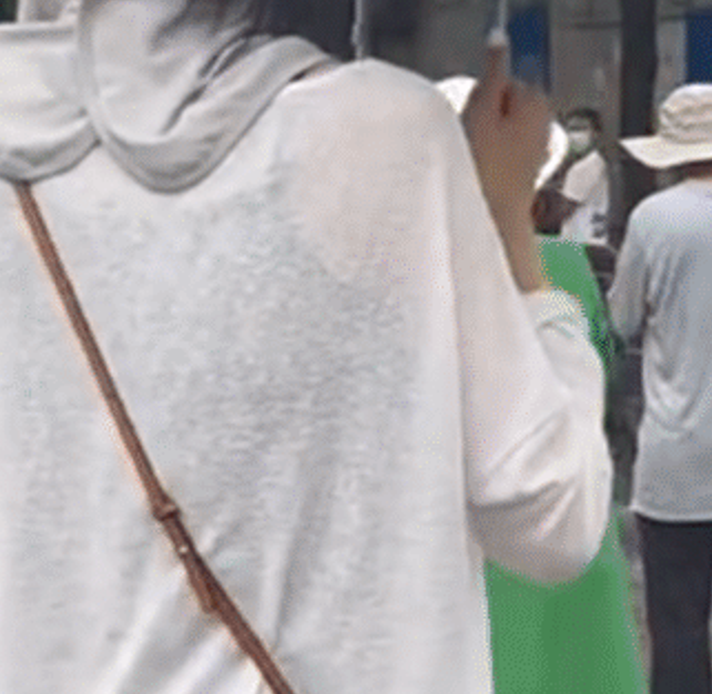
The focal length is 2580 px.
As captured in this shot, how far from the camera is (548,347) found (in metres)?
1.81

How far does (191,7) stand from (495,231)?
0.26 meters

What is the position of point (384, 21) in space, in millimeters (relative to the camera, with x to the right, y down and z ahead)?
(33, -377, 2983)

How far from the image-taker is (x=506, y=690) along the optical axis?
4.83 m

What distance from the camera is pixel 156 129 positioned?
67.0 inches

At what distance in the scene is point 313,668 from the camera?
1.71m

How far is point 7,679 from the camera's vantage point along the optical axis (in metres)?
1.75

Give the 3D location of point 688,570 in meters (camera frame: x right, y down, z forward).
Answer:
(0.76, 0.51, 5.95)

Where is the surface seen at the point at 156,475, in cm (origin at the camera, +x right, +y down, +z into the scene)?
(-13, 9, 170)

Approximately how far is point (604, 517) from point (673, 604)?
4.22m

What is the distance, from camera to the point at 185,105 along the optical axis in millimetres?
1712

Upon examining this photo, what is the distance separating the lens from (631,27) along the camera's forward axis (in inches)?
671

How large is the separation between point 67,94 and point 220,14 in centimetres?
12

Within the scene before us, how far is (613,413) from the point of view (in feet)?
29.3

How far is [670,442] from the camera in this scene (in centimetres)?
587
